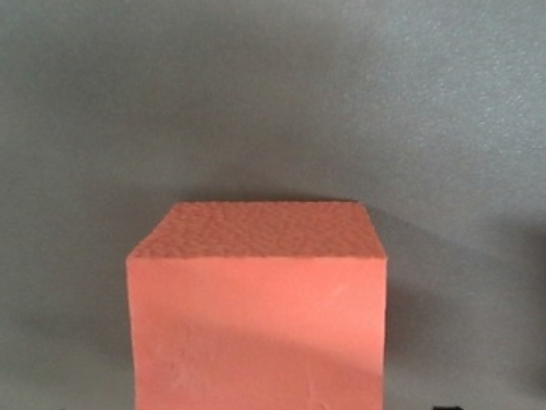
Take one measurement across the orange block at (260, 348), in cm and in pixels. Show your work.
Real size ~ 5.5 cm
Edges: (132, 348), (383, 348)
Apparent size = 383 - 132 = 251 px
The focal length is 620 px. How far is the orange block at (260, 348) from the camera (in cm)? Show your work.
Distance = focal length * real size / apparent size = 620 * 5.5 / 251 = 13.6 cm
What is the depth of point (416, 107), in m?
0.184
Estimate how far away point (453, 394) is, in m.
0.203
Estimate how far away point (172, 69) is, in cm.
18.6
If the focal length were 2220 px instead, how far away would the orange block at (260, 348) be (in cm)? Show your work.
Distance = focal length * real size / apparent size = 2220 * 5.5 / 251 = 48.6 cm
